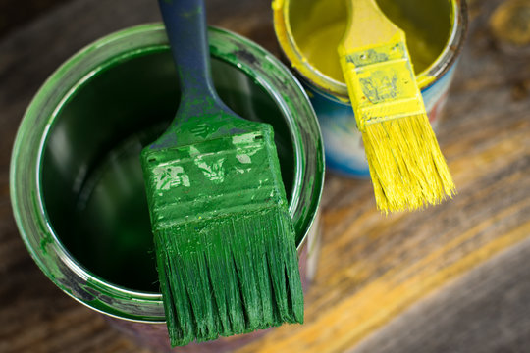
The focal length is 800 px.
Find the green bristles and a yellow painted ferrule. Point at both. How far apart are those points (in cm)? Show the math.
Green bristles: at (222, 234), depth ≈ 28.9 cm
Yellow painted ferrule: at (381, 83), depth ≈ 31.3 cm
Gap across the image ≈ 8.3 cm
Depth gap = 31.3 - 28.9 = 2.4 cm
Total distance = √(gap across the image² + depth gap²) = √(8.3² + 2.4²) = 8.6 cm
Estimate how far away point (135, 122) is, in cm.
39.2
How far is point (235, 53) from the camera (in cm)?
32.4
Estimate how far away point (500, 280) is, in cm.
40.4
